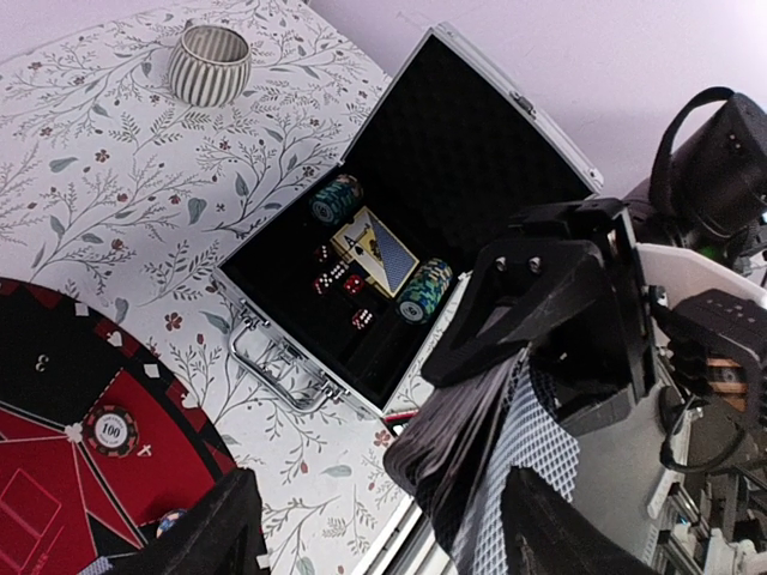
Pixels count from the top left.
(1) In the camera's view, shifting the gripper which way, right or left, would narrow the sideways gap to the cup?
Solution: left
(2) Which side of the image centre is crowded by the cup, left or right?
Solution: left
